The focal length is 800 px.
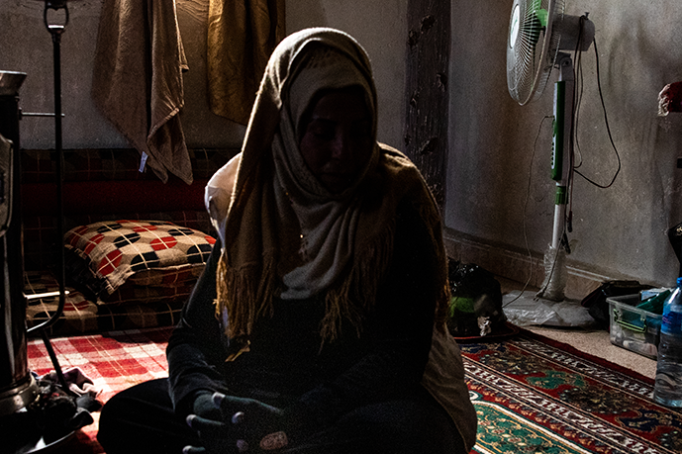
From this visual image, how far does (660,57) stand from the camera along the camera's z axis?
3580 millimetres

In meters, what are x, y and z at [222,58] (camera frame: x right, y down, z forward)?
(-0.63, -0.89, 4.24)

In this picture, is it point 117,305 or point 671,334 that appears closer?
point 671,334

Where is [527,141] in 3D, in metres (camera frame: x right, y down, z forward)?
(0.98, -0.45, 4.38)

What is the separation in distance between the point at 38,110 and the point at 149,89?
56cm

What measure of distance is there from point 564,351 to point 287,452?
1.93m

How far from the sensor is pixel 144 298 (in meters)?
3.37

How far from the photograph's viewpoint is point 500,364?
3.04 metres

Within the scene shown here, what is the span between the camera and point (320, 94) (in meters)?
1.60

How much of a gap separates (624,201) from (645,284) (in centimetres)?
39

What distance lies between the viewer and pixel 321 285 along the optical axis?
67.6 inches

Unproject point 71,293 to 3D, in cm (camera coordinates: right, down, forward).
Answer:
(-122, 30, 354)

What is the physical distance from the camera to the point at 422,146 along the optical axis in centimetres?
495

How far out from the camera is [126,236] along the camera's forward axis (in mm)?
3561

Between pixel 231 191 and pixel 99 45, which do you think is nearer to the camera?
pixel 231 191

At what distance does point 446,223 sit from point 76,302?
251 centimetres

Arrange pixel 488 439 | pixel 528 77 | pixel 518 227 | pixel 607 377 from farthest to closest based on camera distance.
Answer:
pixel 518 227, pixel 528 77, pixel 607 377, pixel 488 439

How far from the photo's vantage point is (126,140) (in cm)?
418

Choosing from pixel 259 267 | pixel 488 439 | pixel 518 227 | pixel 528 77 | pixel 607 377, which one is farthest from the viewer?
pixel 518 227

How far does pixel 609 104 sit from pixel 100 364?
257 centimetres

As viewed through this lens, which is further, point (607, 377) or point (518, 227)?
point (518, 227)

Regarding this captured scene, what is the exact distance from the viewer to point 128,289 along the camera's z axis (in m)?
3.34

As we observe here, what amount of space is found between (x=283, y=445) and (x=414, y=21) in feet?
12.3
